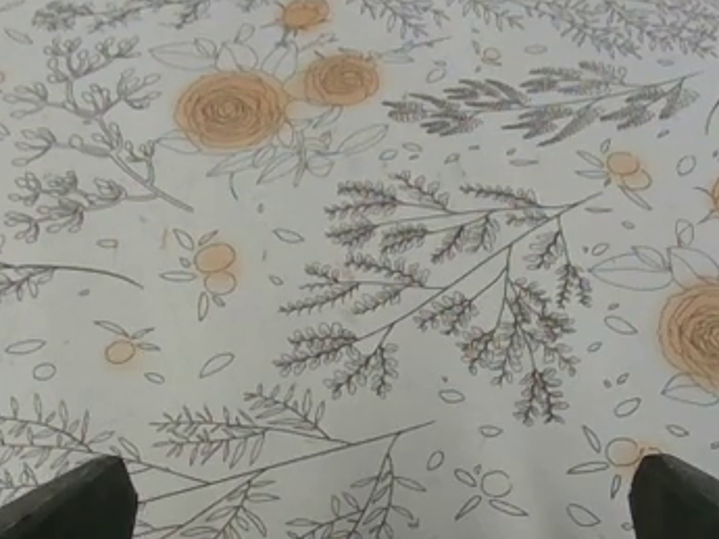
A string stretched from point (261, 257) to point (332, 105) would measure 0.070 metres.
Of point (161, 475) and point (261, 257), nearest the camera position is point (161, 475).
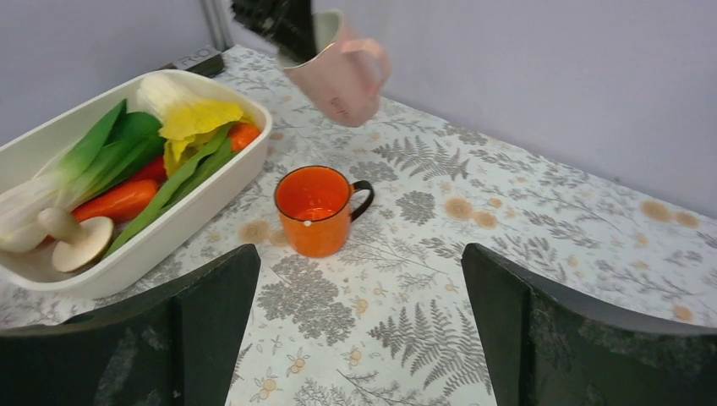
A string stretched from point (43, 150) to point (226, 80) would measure 0.329 metres.
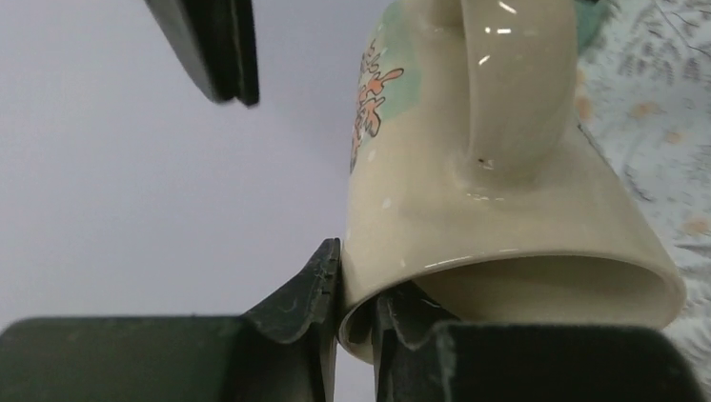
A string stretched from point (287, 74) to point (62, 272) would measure 0.343 metres.
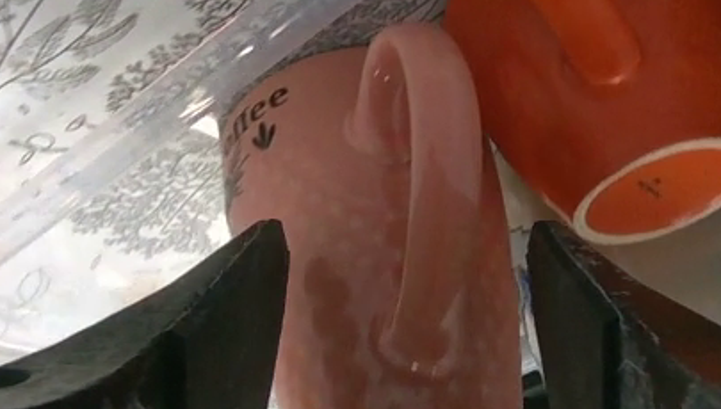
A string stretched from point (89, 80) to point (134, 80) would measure 0.009 metres.
